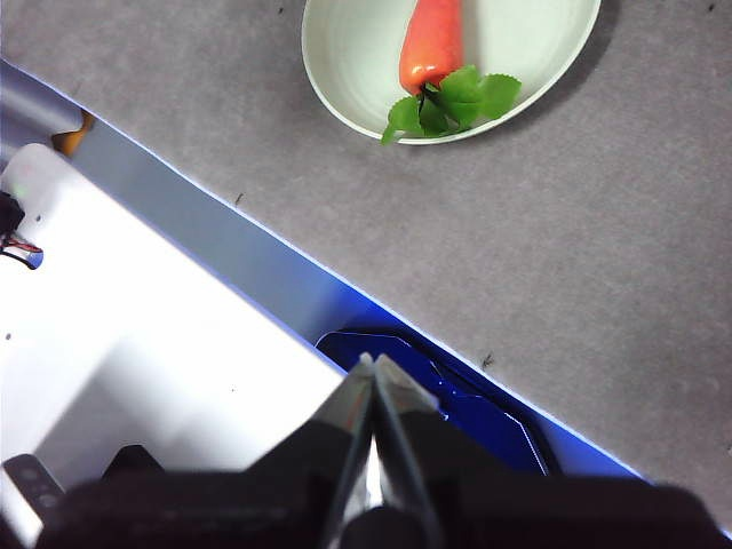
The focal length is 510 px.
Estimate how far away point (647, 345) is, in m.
0.285
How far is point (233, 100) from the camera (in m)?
0.421
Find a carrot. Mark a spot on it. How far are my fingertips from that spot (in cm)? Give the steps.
Where the fingertips would meet: pixel (374, 372), depth ~ 13.4 cm
Carrot: pixel (432, 40), depth ~ 32.9 cm
Forward = object depth - fingertip depth = 32.9 - 13.4 = 19.5 cm
Right of the fingertips ~ 3.7 cm
Down from the fingertips ~ -17.4 cm
Straight-line distance = sqrt(forward**2 + right**2 + down**2) = sqrt(19.5**2 + 3.7**2 + (-17.4)**2) = 26.4 cm
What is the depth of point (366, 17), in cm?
39.4
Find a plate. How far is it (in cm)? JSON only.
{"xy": [530, 40], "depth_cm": 34.2}
